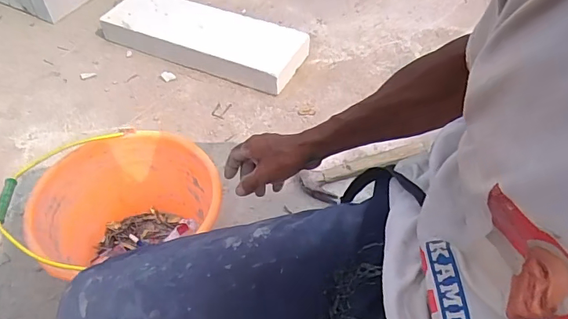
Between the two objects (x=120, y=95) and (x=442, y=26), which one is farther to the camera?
(x=442, y=26)

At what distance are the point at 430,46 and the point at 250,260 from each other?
988mm

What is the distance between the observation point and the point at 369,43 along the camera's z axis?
4.035ft

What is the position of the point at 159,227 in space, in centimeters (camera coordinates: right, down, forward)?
(-25.1, 13.6, 85.7)

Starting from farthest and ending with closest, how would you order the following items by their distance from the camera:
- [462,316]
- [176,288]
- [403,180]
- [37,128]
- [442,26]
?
[442,26] > [37,128] > [403,180] > [176,288] > [462,316]

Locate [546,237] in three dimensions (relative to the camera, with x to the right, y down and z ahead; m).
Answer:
(0.141, 0.042, 0.247)

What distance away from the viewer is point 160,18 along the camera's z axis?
1.253 m

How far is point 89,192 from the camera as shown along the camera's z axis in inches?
30.66

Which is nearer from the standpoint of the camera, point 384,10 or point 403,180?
point 403,180

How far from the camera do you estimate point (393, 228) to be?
0.425 m

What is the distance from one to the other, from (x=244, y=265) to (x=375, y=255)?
0.425ft

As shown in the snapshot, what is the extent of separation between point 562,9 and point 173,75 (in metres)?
1.077

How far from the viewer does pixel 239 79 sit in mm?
1128

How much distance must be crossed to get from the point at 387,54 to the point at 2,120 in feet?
3.357

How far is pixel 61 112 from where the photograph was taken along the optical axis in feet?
3.617

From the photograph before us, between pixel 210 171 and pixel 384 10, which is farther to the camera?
pixel 384 10

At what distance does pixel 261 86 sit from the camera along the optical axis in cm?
111.9

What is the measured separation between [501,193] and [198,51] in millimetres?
1040

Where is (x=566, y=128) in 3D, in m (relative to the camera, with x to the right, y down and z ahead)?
(0.133, -0.015, 0.218)

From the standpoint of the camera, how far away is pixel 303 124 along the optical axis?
105.4cm

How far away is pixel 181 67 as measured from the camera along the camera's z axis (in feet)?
3.984

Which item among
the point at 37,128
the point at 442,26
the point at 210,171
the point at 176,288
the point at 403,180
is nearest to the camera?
the point at 176,288

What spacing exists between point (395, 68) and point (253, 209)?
0.567 m
